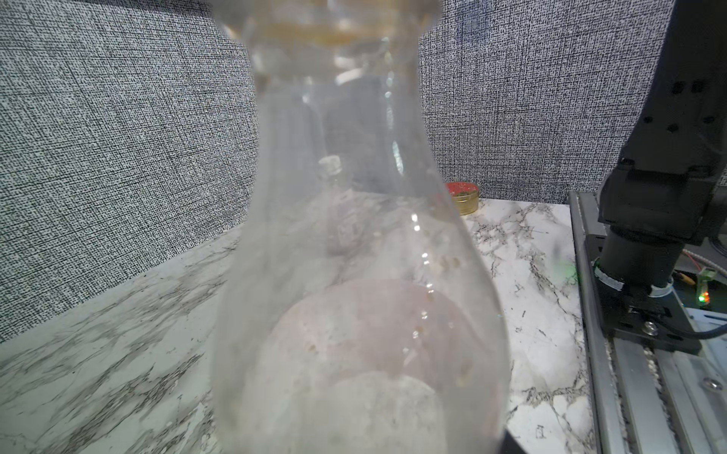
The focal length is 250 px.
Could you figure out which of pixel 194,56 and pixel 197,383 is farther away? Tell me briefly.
That would be pixel 194,56.
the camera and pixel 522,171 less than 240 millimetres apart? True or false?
false
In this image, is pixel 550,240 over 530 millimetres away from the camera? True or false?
false
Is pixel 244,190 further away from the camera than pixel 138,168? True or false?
true
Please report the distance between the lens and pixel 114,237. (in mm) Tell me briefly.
Close to 489 millimetres.
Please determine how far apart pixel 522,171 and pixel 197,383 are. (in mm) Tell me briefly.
That's roughly 685 millimetres.
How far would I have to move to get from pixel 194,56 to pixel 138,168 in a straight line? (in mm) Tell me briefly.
Somewhere around 251 millimetres.
